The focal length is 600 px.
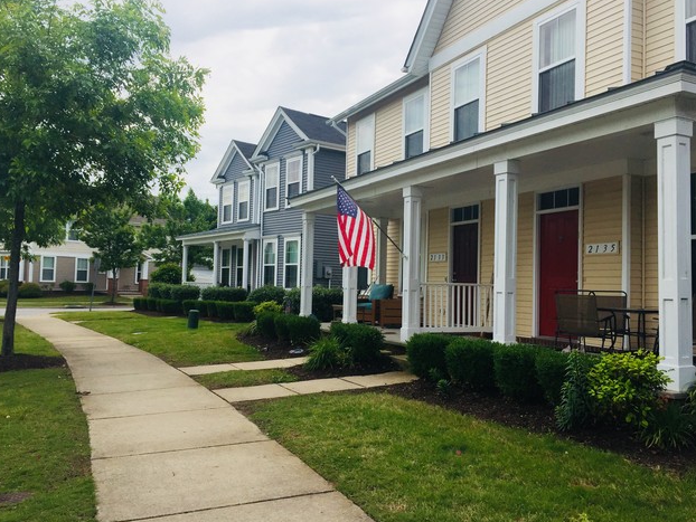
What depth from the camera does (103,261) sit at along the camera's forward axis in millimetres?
34321

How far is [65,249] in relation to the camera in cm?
4324

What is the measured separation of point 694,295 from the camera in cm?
784

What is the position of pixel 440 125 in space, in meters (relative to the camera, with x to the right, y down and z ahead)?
(1.91, -2.80, 12.43)

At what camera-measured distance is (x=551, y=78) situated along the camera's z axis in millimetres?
9787

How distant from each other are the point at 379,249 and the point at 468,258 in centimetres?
336

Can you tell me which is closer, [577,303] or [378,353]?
[577,303]

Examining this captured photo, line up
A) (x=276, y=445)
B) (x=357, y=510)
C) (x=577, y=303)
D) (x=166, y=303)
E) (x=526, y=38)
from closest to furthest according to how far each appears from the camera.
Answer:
(x=357, y=510)
(x=276, y=445)
(x=577, y=303)
(x=526, y=38)
(x=166, y=303)

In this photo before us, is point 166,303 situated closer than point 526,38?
No

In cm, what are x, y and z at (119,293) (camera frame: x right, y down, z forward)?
(-1701, 241, 4481)

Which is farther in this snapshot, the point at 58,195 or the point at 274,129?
the point at 274,129

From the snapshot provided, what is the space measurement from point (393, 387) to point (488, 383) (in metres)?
1.44

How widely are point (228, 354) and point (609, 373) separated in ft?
24.7

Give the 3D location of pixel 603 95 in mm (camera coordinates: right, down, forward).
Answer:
(2707, -1754, 6358)

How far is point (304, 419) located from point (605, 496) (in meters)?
3.16

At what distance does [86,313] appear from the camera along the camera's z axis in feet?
79.6

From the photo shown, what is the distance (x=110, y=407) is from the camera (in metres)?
7.14

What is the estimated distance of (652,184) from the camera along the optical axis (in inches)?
332

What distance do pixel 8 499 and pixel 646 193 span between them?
8315mm

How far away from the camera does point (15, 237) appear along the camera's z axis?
35.0ft

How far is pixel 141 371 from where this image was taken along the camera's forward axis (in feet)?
32.0

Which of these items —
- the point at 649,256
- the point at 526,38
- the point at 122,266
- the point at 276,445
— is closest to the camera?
the point at 276,445

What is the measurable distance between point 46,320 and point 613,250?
18.8m
